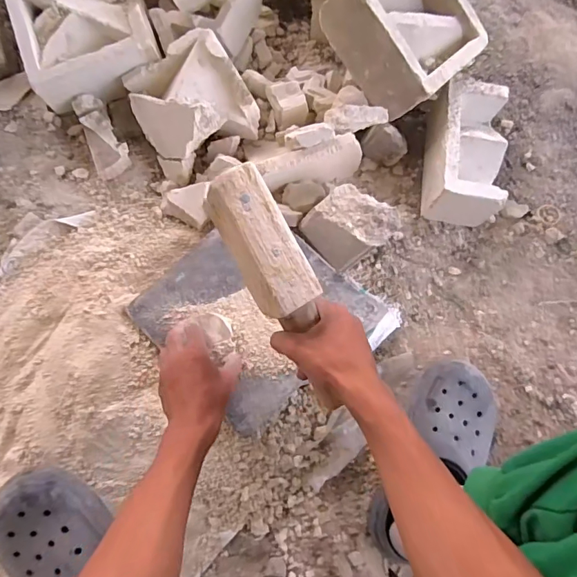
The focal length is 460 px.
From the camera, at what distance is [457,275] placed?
735 mm

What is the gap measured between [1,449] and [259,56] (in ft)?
2.408

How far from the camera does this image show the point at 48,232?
2.276 feet

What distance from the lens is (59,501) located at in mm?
514

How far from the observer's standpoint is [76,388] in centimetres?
58.1

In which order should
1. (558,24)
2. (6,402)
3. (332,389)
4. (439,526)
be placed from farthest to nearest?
1. (558,24)
2. (6,402)
3. (332,389)
4. (439,526)

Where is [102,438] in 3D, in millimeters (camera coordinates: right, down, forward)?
(-233, 188, 580)

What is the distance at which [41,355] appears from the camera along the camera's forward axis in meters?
0.609

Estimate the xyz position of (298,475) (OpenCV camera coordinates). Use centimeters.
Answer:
(1.4, 25.6, 63.2)

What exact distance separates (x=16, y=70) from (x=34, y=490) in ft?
2.147

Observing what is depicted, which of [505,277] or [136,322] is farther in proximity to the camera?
[505,277]

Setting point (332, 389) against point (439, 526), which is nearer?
point (439, 526)

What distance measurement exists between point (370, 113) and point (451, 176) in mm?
156

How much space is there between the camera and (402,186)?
0.778 meters

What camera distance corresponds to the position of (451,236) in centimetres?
75.7

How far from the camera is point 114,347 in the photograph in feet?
1.990

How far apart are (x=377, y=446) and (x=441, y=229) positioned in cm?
46.6

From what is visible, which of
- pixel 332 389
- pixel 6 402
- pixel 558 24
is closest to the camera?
pixel 332 389

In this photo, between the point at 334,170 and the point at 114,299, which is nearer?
the point at 114,299

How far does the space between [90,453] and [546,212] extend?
76.5 cm

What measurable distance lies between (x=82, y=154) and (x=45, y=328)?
0.315m

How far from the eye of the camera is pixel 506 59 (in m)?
0.825

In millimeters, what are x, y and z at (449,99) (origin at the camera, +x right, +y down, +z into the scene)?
(245, -288, 701)
